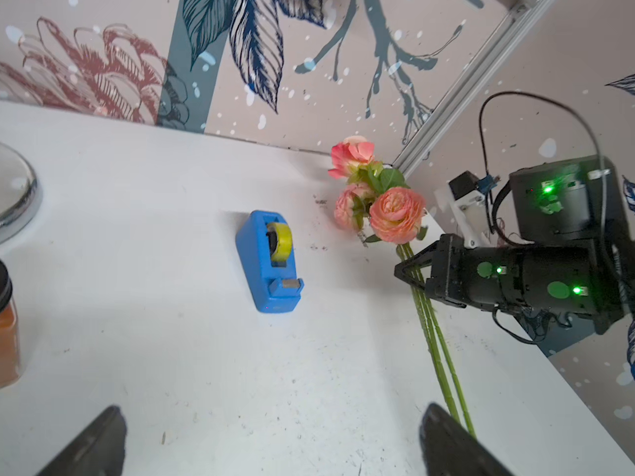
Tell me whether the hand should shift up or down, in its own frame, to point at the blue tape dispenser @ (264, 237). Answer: down
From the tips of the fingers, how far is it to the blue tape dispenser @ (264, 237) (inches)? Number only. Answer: 12.3
